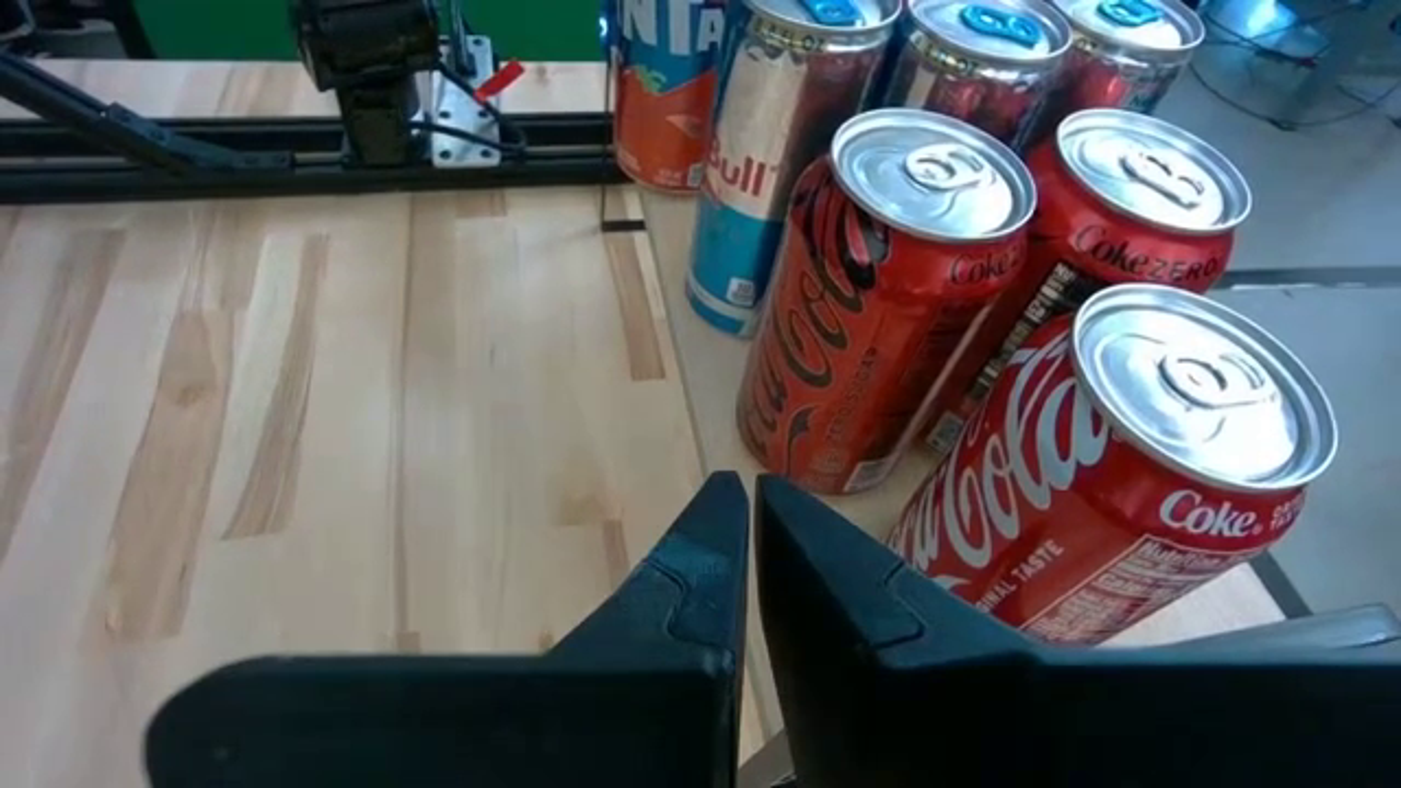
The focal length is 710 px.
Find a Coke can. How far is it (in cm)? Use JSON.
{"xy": [902, 252], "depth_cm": 17.1}
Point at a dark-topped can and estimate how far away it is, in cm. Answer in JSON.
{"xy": [986, 47], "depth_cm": 20.7}
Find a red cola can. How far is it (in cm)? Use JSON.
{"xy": [1145, 449], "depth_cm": 13.6}
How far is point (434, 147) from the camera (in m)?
0.547
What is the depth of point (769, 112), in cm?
22.1
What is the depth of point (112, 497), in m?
0.375
